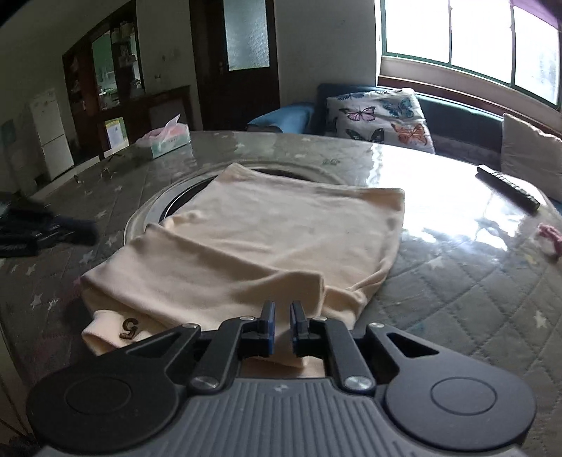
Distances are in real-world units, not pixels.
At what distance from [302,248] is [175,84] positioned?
2.742 m

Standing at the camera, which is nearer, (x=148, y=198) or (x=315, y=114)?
(x=148, y=198)

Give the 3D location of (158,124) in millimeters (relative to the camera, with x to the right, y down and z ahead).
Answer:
(-1392, -1370, 2502)

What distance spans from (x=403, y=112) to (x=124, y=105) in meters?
2.364

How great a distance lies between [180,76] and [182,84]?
0.088 m

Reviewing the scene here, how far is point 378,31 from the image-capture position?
1.341m

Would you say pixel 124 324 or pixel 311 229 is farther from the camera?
pixel 311 229

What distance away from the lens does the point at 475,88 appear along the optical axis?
1.521 meters

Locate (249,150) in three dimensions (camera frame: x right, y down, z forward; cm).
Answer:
(-6.6, -19.9, 52.3)

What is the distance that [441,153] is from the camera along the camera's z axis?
4.670 feet

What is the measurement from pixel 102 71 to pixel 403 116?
4842 millimetres

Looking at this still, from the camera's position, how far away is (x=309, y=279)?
18.8cm

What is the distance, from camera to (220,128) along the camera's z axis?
8.009ft

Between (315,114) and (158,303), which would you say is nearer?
(158,303)

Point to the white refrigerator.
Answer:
(48, 134)

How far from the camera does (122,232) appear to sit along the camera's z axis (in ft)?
1.028

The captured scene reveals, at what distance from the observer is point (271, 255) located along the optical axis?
0.258m

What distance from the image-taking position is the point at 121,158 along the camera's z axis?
1.942ft
